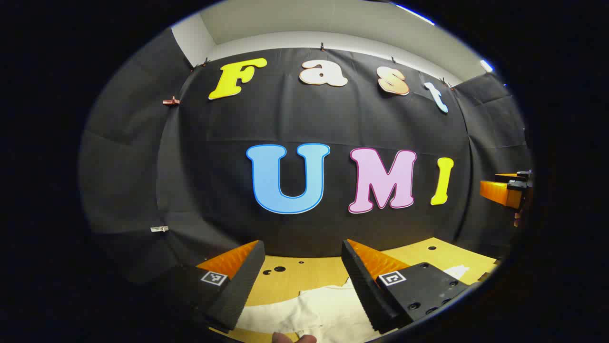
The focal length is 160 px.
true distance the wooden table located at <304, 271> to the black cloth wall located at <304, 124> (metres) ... 0.74
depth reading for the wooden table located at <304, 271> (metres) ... 0.57
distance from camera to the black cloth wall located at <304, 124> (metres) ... 0.59
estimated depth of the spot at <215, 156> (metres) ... 0.58
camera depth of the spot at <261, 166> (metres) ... 0.59
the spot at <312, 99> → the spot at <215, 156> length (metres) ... 0.52
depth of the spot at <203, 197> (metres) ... 0.60
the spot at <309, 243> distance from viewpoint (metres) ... 0.66
